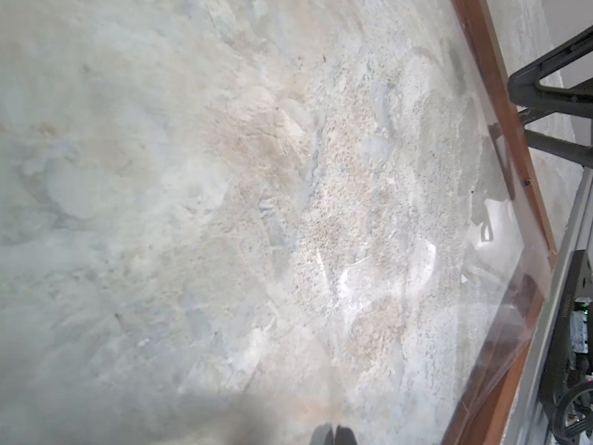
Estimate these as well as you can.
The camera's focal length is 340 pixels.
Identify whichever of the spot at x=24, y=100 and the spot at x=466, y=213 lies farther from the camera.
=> The spot at x=466, y=213.
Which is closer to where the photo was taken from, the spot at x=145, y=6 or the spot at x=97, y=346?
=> The spot at x=97, y=346.
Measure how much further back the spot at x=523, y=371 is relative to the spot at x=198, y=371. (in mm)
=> About 117 mm.
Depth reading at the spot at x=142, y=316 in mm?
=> About 88 mm.
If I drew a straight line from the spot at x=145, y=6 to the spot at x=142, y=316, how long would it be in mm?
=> About 79 mm.
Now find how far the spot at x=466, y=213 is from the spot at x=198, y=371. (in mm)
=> About 177 mm.
